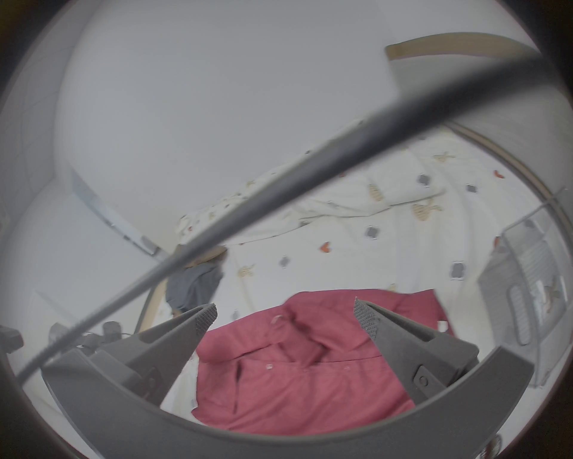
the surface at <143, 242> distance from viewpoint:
357.7 cm.
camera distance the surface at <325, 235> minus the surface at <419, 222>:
16.0 cm.
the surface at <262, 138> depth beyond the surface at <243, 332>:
45.6 cm.
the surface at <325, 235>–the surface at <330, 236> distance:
2.2 cm.
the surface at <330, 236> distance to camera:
46.2 cm.
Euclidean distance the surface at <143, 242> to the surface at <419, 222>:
561.7 cm.
